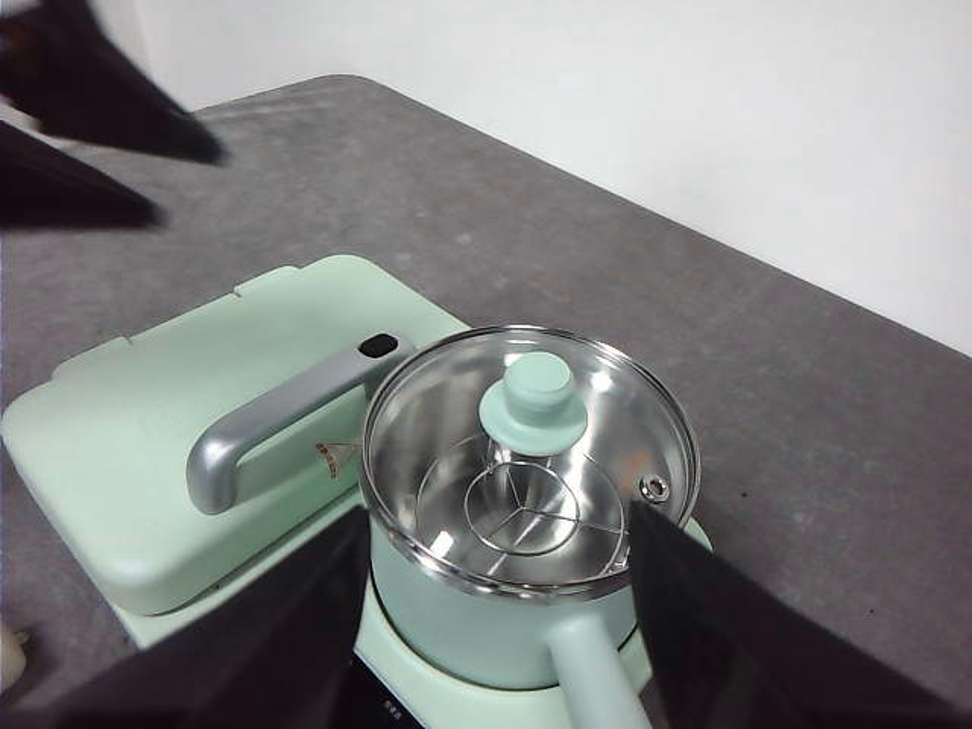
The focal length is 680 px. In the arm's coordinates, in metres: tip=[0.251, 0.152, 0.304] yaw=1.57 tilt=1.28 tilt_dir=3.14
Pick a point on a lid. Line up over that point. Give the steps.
Lid: at (514, 439)
Where the gripper would land: below the picture
Error right in the picture ≈ 0.010 m
Error up in the picture ≈ 0.135 m
Picture right, in the arm's axes = (cos(yaw), sin(yaw)) = (cos(1.57), sin(1.57)) = (0.001, 1.000)
Picture up, in the arm's axes = (-sin(yaw), cos(yaw)) = (-1.000, 0.001)
Move = error right · picture right + error up · picture up = 0.010 · (0.001, 1.000) + 0.135 · (-1.000, 0.001) = (-0.135, 0.010) m
Target = tip + move = (0.251, 0.152) + (-0.135, 0.010) = (0.116, 0.162) m
Distance to move = √((-0.135)² + 0.010²) = 0.135 m
Already lined up (within 0.02 m)? 0.135 ≥ 0.02, so no
